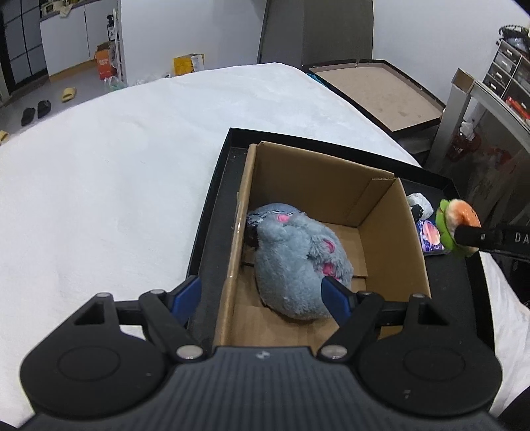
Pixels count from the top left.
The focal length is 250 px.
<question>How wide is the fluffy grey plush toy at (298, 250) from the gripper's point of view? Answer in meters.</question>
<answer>Around 0.081 meters across.</answer>
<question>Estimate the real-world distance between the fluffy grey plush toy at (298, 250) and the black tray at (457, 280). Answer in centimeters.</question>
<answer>Approximately 27.9 centimeters.</answer>
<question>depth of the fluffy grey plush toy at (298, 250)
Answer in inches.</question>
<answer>Somewhere near 7.0 inches.</answer>
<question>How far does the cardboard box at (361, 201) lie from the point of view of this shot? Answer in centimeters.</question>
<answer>Roughly 24.3 centimeters.</answer>
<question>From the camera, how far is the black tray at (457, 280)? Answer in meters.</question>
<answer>Its depth is about 0.266 meters.</answer>
